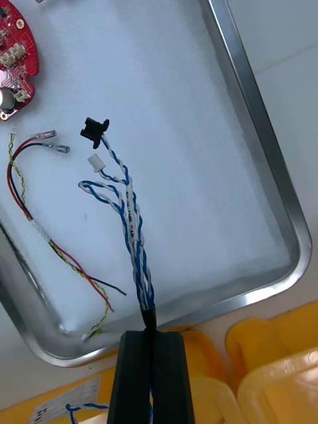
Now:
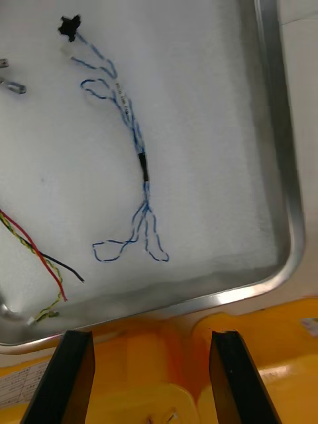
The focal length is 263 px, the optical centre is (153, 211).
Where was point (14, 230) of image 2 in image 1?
[66, 259]
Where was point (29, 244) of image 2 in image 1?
[79, 269]
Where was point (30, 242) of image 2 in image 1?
[80, 268]
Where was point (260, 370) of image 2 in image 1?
[289, 358]
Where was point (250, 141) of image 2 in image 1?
[248, 163]
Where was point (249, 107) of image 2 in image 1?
[243, 137]
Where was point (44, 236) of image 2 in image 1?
[90, 262]
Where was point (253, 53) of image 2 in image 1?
[238, 97]
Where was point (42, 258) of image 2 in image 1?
[90, 280]
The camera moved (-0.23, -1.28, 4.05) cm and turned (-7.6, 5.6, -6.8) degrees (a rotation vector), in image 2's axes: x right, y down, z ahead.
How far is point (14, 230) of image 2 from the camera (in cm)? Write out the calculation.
Same point in image 1: (66, 259)
Lens distortion: small
Without the rotation = (66, 259) rotated by (7.6, -5.6, 6.8) degrees = (35, 212)
Disparity in x = 35 − 14 = 21 px
Pixels from centre = 35 − 153 = -118 px
Depth = (focal length × move right − pixels from centre × move ahead) ÷ disparity = (263 × (-0.23) − (-118) × 4.05) ÷ 21 = (-60.49 − (-477.9)) ÷ 21 = 417.41 ÷ 21 = 19.9 cm
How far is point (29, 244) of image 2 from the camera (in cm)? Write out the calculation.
Same point in image 1: (79, 269)
Lens distortion: small
Without the rotation = (79, 269) rotated by (7.6, -5.6, 6.8) degrees = (48, 224)
Disparity in y = 224 − 244 = -20 px
Pixels from centre = 224 − 211 = 13 px
Depth = (focal length × move down − pixels from centre × move ahead) ÷ disparity = (263 × (-1.28) − 13 × 4.05) ÷ (-20) = (-336.64 − 52.65) ÷ (-20) = -389.29 ÷ (-20) = 19.5 cm
